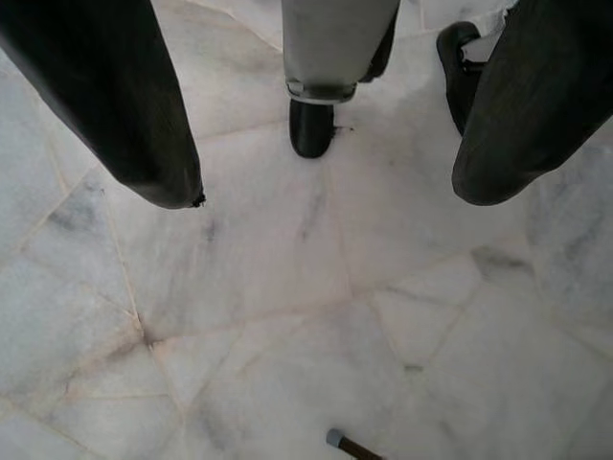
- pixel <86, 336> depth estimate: 24.8 in
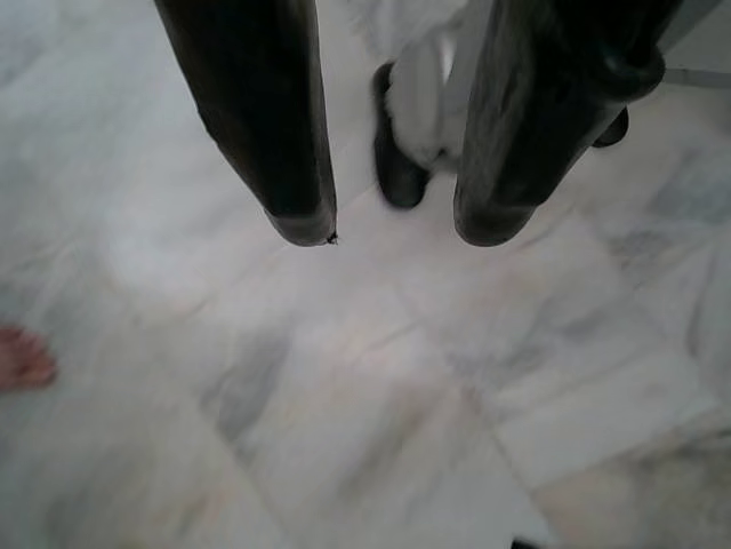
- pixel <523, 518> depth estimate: 25.9 in
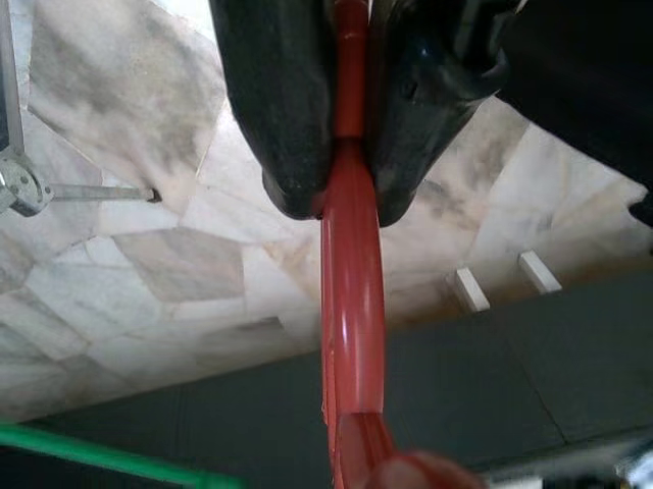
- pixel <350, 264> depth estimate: 2.6 in
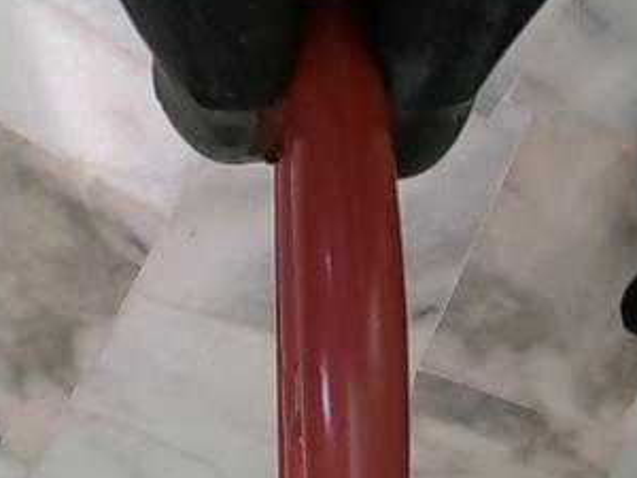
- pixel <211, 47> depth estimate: 2.7 in
